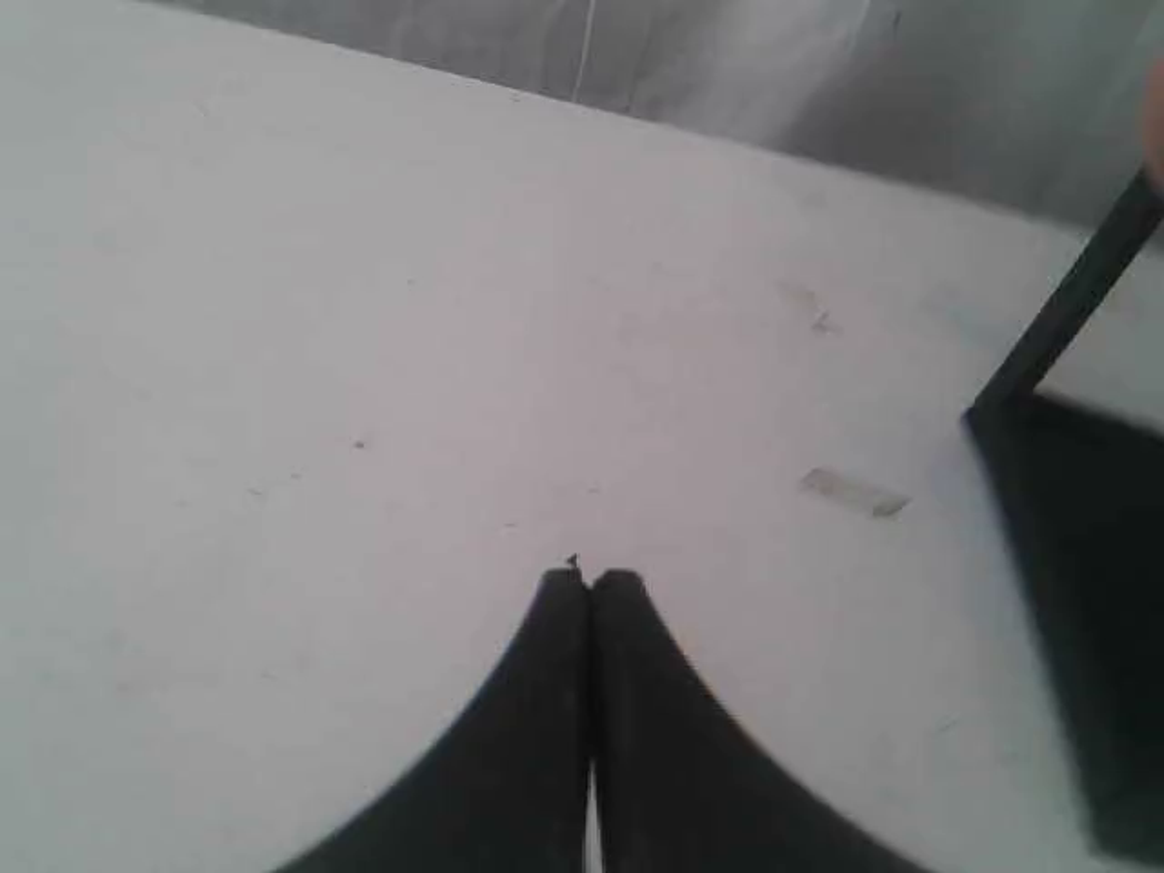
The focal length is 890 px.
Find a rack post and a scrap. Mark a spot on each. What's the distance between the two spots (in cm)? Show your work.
Rack post: at (1073, 301), depth ≈ 42.6 cm
Scrap: at (855, 493), depth ≈ 41.8 cm
Offset in the image plane ≈ 13.8 cm
Depth offset = 42.6 − 41.8 = 0.8 cm
Total distance = √(offset in the image plane² + depth offset²) = √(13.8² + 0.8²) = 13.8 cm
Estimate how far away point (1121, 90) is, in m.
0.758
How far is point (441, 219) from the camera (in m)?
0.506
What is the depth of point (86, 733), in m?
0.231
